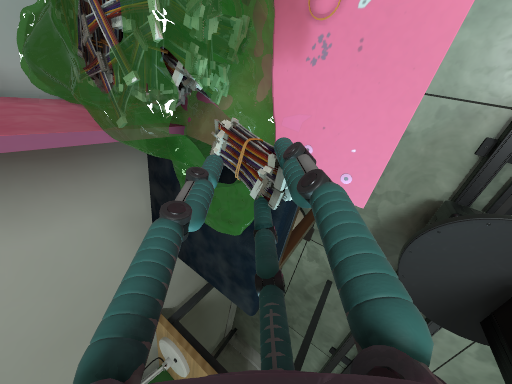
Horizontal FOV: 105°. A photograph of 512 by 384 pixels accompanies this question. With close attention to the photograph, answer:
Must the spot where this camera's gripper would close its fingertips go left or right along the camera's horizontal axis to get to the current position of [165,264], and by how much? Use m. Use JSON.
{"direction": "left", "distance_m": 0.032}

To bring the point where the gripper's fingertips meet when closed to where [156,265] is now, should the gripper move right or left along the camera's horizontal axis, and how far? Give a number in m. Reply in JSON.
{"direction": "left", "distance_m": 0.034}

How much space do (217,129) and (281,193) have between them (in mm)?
102

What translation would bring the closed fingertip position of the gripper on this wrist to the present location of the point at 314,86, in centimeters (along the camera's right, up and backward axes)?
(6.5, 10.2, -4.4)

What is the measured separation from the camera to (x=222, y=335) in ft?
5.99

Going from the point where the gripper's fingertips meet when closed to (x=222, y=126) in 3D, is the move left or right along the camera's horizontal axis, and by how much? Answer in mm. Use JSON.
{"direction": "left", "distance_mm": 32}

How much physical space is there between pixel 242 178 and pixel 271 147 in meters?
0.04

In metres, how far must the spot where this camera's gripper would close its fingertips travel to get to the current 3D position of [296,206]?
0.17

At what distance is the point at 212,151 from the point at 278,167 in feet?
0.32

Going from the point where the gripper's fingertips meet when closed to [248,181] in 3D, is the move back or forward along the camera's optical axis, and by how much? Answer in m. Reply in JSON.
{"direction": "forward", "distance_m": 0.022}

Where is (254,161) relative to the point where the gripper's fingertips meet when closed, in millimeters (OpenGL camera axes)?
(1, 17, -12)

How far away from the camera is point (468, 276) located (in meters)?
0.59

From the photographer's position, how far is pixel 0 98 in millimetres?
273

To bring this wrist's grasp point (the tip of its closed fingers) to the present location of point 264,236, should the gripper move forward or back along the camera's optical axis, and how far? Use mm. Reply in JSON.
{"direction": "back", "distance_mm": 19}

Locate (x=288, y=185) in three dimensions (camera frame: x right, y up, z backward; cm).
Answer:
(1.8, 0.4, -10.7)

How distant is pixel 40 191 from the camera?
1.193 ft

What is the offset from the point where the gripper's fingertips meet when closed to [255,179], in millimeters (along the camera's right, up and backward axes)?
(2, 1, -15)

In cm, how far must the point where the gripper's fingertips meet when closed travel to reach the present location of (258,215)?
3.2

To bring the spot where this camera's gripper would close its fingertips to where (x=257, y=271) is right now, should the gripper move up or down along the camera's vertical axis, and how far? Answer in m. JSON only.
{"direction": "down", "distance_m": 0.063}

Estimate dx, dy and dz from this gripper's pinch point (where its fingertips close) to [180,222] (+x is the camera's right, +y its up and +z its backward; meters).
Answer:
(-0.034, -0.025, 0.073)
